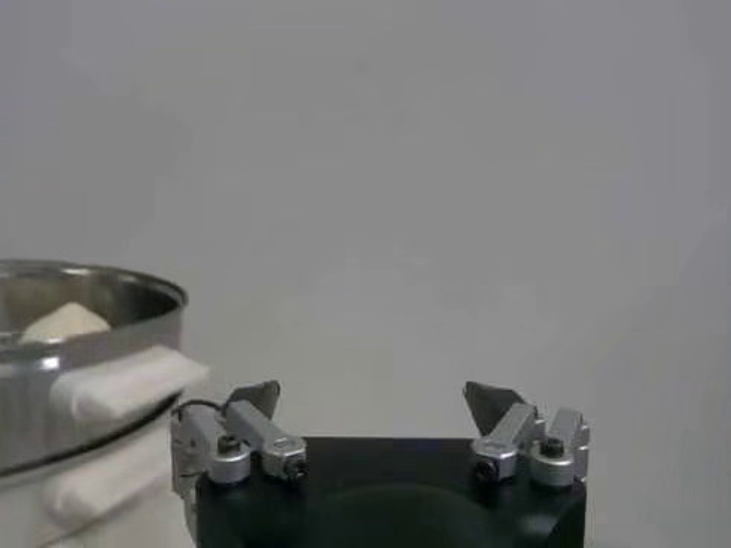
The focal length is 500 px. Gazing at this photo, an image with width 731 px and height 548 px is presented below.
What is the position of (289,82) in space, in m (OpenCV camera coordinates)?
(-0.089, -0.223, 0.574)

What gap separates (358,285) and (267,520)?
44.1 centimetres

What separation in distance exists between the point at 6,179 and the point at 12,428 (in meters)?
0.681

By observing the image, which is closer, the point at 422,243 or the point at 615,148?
the point at 615,148

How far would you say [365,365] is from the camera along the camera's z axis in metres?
0.564

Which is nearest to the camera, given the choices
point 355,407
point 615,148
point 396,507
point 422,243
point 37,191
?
point 396,507

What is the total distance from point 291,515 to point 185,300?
0.283m

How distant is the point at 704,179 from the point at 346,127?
34.7 cm

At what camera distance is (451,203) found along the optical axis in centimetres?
51.4

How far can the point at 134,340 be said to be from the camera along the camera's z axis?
302 mm

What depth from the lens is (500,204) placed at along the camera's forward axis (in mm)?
493

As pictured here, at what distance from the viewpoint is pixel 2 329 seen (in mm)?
459

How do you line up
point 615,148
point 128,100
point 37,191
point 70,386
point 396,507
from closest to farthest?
1. point 396,507
2. point 70,386
3. point 615,148
4. point 128,100
5. point 37,191

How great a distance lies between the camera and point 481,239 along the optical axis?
0.504m

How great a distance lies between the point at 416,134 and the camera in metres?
0.526

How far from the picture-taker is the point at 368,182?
21.67 inches

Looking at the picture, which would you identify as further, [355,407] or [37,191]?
[37,191]

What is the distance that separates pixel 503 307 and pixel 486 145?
0.534ft

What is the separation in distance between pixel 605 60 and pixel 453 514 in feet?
1.476

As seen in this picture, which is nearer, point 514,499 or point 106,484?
point 514,499

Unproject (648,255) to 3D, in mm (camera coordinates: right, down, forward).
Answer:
(254, -17, 449)

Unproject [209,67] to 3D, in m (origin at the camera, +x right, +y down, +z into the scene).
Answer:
(-0.195, -0.257, 0.610)

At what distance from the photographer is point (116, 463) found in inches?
11.30
